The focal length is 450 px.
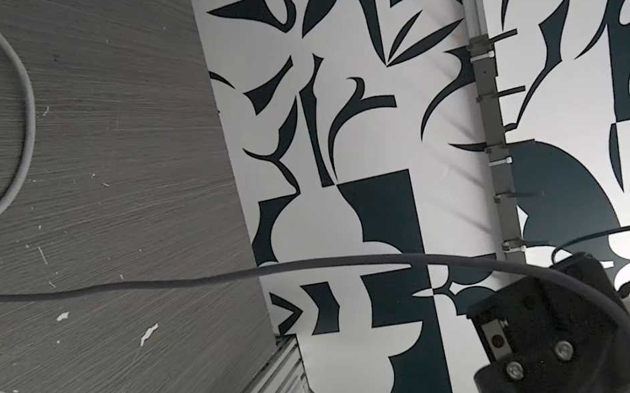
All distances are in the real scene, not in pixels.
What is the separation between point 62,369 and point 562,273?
0.450m

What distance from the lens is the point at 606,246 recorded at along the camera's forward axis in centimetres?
69.2

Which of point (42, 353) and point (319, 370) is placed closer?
point (42, 353)

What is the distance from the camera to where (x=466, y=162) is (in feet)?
2.460

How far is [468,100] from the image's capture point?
0.736 m

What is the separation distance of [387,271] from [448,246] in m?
0.120

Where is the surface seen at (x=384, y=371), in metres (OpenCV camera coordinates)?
(0.143, 0.322, 0.854)

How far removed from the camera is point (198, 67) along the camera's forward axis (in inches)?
30.89

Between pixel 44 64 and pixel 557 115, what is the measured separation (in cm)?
68.8

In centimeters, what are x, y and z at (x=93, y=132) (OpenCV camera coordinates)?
(-24.3, -6.5, 54.5)

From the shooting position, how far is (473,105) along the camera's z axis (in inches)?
28.88

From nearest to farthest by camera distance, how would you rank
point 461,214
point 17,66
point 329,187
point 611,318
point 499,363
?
point 611,318
point 499,363
point 17,66
point 461,214
point 329,187

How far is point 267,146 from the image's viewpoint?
86.6 cm

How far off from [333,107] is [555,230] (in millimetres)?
430

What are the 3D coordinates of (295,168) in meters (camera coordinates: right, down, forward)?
(-0.029, -0.046, 0.854)

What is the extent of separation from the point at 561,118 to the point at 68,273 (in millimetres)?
699

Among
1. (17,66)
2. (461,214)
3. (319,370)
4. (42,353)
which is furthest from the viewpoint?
(319,370)

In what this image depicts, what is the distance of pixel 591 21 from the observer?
2.167 feet

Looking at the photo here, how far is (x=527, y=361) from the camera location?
0.167 m

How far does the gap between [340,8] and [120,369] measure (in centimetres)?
60.7

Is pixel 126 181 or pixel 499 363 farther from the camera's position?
pixel 126 181

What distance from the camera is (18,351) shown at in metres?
0.412

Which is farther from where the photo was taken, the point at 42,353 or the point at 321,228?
the point at 321,228
